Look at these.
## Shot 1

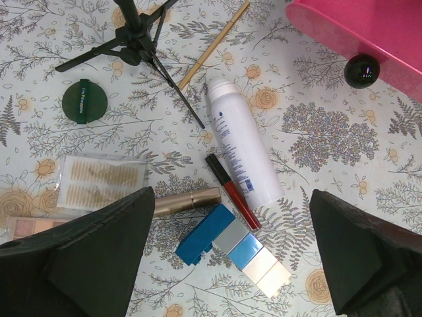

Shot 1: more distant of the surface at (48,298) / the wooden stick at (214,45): the wooden stick at (214,45)
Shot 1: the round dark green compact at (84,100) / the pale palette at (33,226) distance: 15.1 cm
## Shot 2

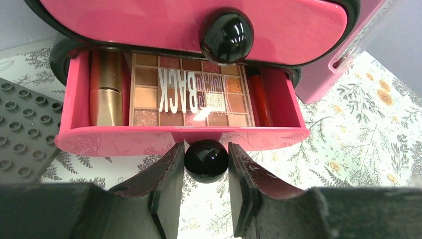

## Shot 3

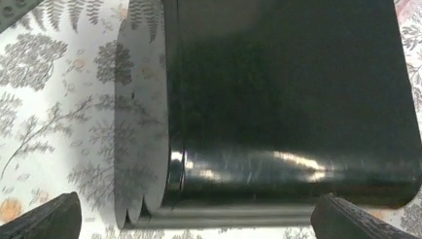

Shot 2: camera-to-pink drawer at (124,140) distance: 13.1 cm
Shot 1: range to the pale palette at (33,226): 32.6 cm
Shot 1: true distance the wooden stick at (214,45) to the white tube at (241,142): 14.5 cm
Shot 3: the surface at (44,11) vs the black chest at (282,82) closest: the black chest at (282,82)
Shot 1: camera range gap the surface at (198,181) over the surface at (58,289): 26.8 cm
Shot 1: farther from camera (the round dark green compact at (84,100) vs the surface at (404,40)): the round dark green compact at (84,100)
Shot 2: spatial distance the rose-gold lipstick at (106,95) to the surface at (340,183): 30.4 cm
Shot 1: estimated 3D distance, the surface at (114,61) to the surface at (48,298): 34.2 cm
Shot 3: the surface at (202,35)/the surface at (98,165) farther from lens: the surface at (98,165)
